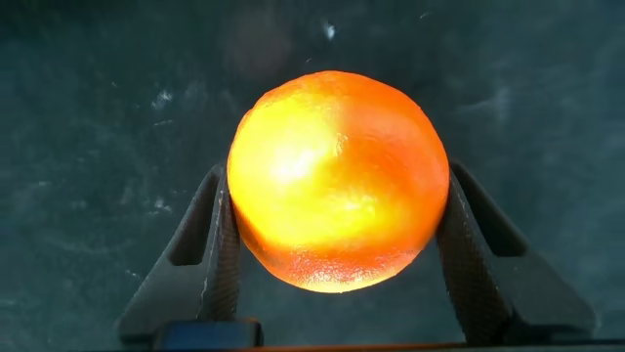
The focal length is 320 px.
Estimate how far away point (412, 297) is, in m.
0.210
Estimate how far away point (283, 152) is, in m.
0.084
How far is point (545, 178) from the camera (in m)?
0.188
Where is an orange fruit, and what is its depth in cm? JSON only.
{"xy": [339, 165], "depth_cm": 8.2}
